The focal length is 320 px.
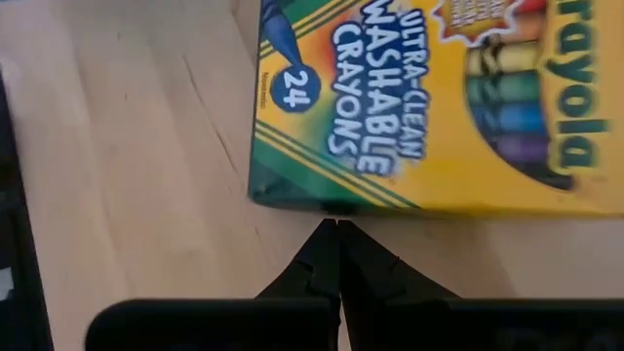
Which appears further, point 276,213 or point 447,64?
point 276,213

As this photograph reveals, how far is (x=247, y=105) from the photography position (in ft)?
0.436

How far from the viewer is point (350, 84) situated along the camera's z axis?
0.307ft

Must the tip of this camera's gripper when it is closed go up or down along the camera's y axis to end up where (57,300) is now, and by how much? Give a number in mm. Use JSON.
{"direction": "down", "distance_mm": 42}

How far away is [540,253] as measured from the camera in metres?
0.096

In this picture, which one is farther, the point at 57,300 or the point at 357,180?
the point at 57,300

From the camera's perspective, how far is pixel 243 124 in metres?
0.133

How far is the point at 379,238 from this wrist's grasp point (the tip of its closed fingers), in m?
0.015

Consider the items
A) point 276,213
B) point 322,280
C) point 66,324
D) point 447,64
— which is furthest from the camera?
point 66,324

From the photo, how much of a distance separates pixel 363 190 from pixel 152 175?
0.337 feet

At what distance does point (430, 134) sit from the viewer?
8.6 centimetres

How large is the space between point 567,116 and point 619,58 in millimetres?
16

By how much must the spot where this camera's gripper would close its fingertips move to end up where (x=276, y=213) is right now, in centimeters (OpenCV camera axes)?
(-2.3, -0.4, 1.5)

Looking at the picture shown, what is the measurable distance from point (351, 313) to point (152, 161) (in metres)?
0.112

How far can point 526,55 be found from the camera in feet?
0.260

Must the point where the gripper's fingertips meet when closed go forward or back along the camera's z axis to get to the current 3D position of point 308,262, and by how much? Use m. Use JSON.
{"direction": "back", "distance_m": 0.037}

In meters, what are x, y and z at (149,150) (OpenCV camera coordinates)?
(-0.074, -0.012, 0.146)

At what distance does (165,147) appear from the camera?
14.4cm

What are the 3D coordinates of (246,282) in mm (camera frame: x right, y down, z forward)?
(-25, 42, 125)

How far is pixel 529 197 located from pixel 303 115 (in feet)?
0.209

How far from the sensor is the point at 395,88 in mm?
89

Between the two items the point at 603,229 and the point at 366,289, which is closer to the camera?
the point at 366,289

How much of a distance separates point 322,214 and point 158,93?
0.098 meters

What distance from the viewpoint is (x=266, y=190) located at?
3.85 inches

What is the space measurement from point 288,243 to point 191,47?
0.327 ft

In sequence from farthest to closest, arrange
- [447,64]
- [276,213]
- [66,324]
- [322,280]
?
1. [66,324]
2. [276,213]
3. [447,64]
4. [322,280]

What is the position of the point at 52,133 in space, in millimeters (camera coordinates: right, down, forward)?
(-138, -24, 168)
